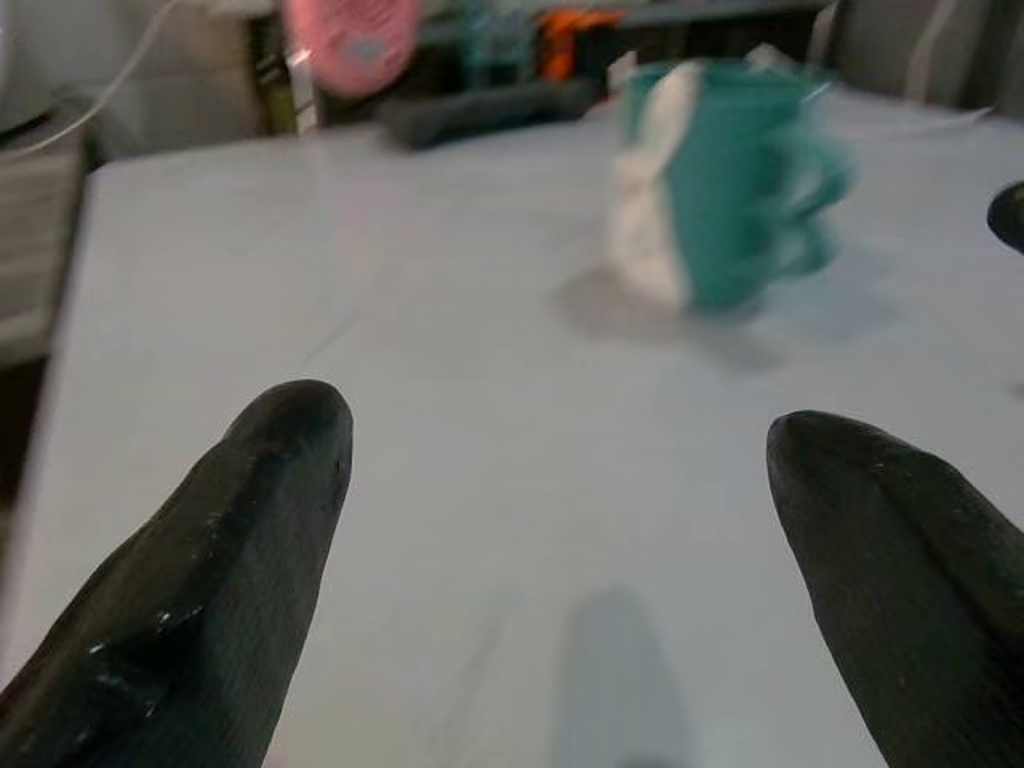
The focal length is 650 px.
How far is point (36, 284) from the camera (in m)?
0.36
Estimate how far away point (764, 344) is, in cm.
27.1
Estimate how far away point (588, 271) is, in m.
0.34
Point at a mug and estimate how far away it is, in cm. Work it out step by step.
Location: (727, 172)
Opposite edges: (618, 178), (845, 192)
Size in pixels = √((845 − 618)² + (192 − 178)²) = 227 px
Actual size ≈ 9.1 cm
Depth = focal length × actual size ÷ size in pixels = 650 × 9.1 ÷ 227 = 26.1 cm
